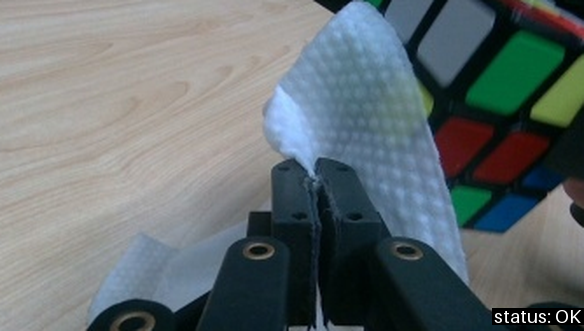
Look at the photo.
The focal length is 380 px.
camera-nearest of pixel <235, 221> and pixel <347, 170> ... pixel <347, 170>
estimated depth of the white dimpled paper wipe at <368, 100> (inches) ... 3.5
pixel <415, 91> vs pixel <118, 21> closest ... pixel <415, 91>
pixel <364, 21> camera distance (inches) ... 3.6
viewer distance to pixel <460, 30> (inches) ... 3.0
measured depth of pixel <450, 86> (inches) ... 3.1
